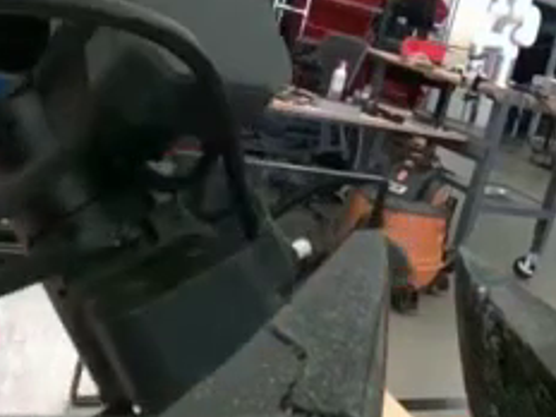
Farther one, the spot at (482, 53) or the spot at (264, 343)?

The spot at (482, 53)

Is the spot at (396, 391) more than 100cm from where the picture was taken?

Yes

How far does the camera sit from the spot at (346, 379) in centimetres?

Approx. 6.7cm

